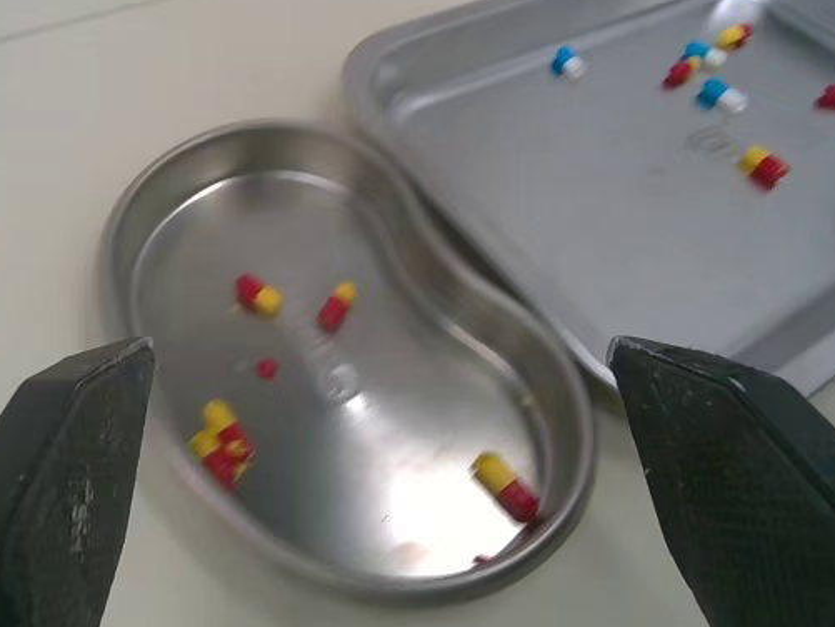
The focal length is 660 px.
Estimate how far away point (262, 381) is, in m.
0.203
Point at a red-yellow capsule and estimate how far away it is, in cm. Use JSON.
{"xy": [490, 471], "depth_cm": 18.6}
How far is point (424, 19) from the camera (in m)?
0.300
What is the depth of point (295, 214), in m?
0.246
